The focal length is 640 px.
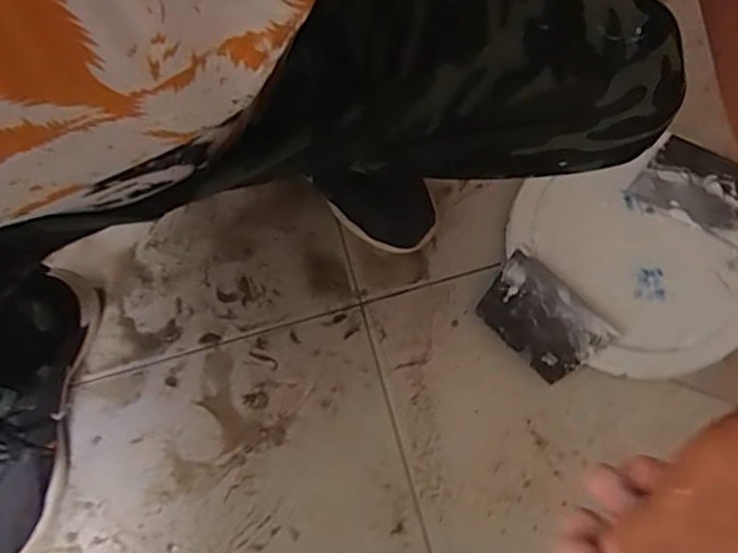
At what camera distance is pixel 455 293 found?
2.436 feet

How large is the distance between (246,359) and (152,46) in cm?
54.9

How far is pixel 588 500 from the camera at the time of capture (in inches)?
25.69

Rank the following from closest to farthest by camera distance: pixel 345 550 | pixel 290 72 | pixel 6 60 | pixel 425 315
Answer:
pixel 6 60 < pixel 290 72 < pixel 345 550 < pixel 425 315

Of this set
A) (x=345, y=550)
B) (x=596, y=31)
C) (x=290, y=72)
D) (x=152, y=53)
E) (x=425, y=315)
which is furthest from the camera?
(x=425, y=315)

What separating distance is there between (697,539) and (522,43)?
31.3cm

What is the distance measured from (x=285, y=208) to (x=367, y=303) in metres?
0.156

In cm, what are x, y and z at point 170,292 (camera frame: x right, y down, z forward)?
(-22.9, 1.9, 77.6)

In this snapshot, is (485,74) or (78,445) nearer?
(485,74)

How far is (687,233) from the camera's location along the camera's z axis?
728 mm

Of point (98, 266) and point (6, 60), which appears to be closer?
point (6, 60)

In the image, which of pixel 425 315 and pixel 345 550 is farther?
pixel 425 315

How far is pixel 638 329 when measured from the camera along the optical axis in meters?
0.691

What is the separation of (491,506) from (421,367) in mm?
165

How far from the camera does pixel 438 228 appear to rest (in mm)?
753

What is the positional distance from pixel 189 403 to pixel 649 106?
1.855 feet

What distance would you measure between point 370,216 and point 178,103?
46.6 cm

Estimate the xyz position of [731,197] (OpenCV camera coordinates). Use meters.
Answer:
(0.443, -0.097, 0.729)

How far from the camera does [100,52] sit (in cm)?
21.9

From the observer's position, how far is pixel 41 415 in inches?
25.90

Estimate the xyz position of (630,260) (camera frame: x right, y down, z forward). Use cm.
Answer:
(31.0, -1.9, 72.2)

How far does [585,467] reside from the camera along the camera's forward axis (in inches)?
26.41

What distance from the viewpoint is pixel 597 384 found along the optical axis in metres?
0.700
